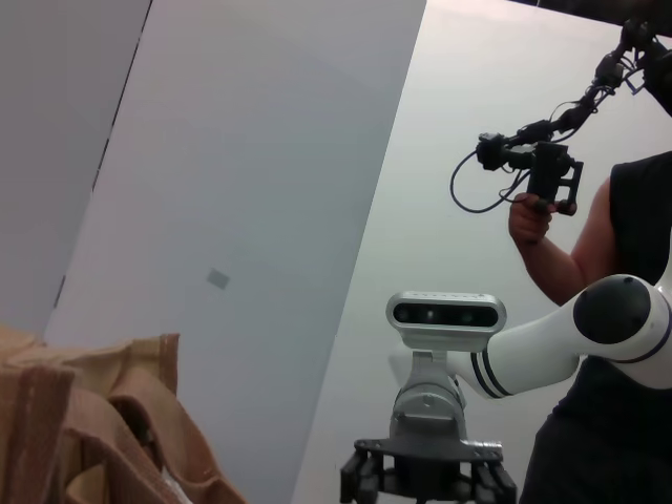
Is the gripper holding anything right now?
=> Nothing that can be seen
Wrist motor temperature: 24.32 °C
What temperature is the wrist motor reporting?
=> 24.32 °C
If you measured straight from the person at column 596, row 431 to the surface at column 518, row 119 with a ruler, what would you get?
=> 172 cm.
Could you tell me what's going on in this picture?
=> A white robot arm with a camera mounted on it is in front of a pale wall, with someone in dark clothing gripping a black jointed device on the right and tan fabric with straps at the lower left.
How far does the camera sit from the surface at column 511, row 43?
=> 265 cm.
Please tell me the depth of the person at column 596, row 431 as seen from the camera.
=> 113 cm.
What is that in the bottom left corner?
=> It is something made of tan fabric with straps, perhaps a bag.
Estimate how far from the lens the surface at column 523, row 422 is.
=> 244 cm.
